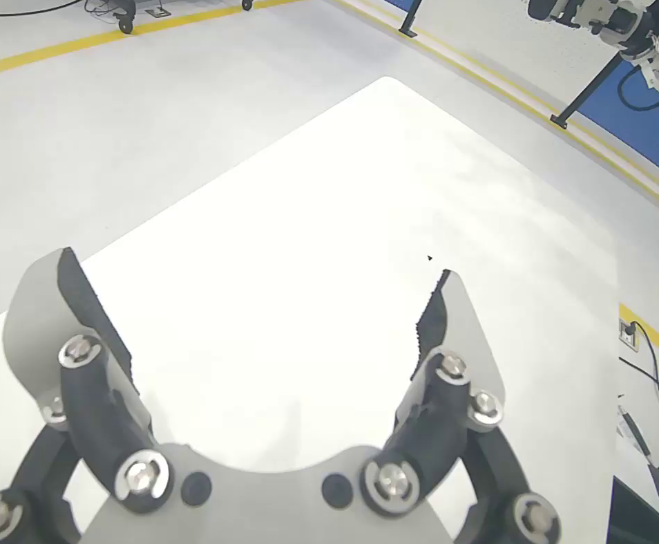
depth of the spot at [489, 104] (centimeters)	255.2
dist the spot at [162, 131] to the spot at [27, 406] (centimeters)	131.6
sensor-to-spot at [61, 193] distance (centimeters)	93.8
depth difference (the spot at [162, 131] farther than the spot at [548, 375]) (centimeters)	77.9
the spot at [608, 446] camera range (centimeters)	44.3
